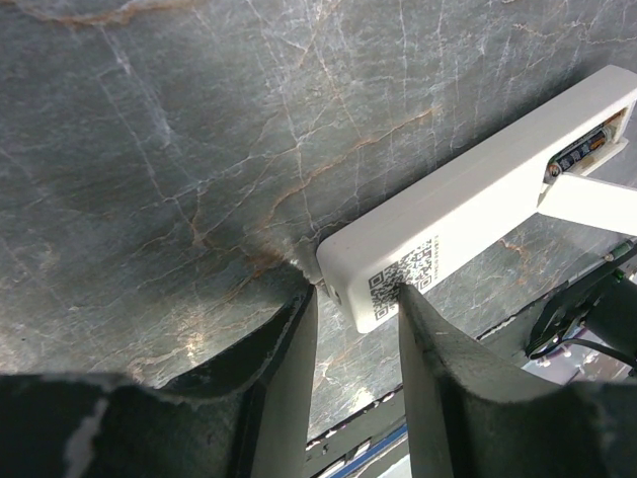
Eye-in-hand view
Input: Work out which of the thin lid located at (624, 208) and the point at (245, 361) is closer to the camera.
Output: The point at (245, 361).
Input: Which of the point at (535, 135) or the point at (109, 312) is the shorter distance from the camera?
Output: The point at (109, 312).
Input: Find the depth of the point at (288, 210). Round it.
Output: 12 centimeters.
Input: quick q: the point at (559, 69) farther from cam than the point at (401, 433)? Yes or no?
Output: No.
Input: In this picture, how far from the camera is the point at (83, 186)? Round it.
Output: 9 centimeters.
